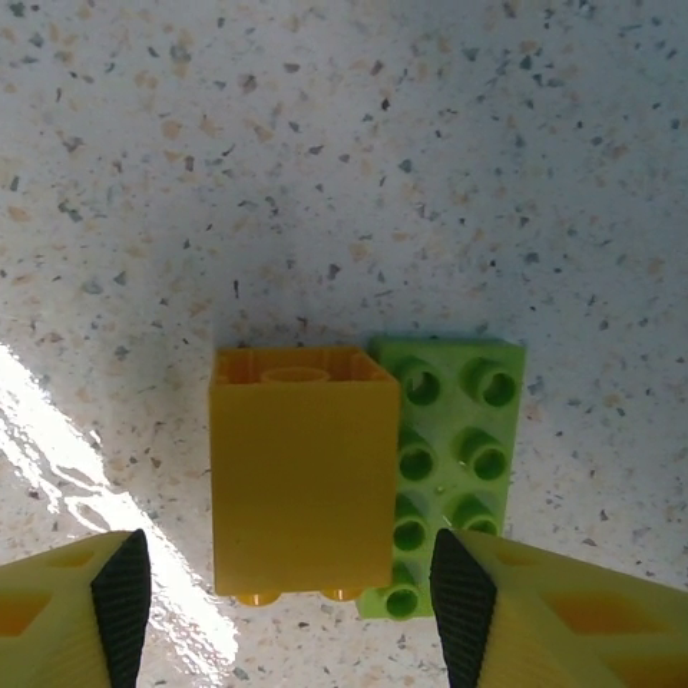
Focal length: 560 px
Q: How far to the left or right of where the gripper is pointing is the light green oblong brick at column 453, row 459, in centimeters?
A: Estimate: 3.5 cm to the right.
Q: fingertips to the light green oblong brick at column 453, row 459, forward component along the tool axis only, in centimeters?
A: Close to 2.9 cm.
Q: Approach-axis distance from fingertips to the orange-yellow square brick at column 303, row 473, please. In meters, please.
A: It's 0.007 m.
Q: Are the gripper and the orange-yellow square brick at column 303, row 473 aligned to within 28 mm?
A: yes
